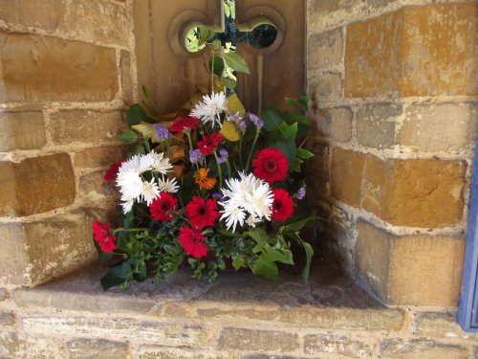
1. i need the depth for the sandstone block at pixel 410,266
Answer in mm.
It's roughly 978 mm from the lens.
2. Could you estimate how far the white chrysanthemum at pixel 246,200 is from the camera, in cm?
Somewhere near 97.5 cm.
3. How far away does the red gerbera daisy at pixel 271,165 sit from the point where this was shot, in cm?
It's 100.3 cm away.
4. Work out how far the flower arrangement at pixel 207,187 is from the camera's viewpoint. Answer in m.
It's about 1.038 m away.
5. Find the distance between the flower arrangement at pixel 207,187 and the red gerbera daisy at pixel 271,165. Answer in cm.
They're about 13.7 cm apart.
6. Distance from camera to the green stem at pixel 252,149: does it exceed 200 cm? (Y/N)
N.
